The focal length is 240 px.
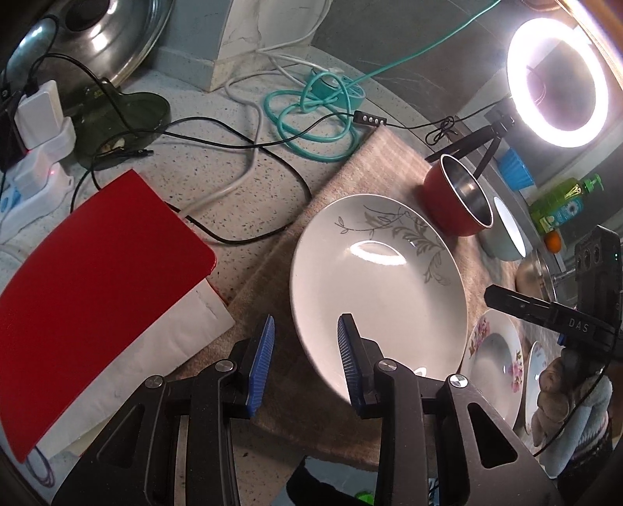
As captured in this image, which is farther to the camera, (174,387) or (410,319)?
(410,319)

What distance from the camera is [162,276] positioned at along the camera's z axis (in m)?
0.093

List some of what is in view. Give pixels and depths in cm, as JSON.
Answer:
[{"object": "leaf-pattern plate", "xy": [377, 280], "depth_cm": 19.8}, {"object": "counter", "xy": [233, 163], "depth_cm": 22.7}]

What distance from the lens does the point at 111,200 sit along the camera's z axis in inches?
4.80

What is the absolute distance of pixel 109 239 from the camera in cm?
10.2

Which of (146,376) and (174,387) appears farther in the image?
(146,376)

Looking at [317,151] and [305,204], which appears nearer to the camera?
[305,204]

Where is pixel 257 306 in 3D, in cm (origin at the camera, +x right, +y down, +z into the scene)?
(-3.2, 3.1, 15.2)

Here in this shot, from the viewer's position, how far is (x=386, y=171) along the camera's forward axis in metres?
0.269

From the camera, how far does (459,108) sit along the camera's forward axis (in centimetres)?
35.2

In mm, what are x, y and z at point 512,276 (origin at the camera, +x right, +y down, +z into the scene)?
(398, 36, 334)

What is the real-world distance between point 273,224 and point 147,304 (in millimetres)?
147

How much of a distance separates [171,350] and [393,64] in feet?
1.591

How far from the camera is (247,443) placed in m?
0.135

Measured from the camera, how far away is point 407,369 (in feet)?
0.235

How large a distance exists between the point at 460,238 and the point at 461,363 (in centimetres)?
18.4

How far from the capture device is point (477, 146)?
350 mm

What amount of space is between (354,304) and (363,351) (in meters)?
0.096
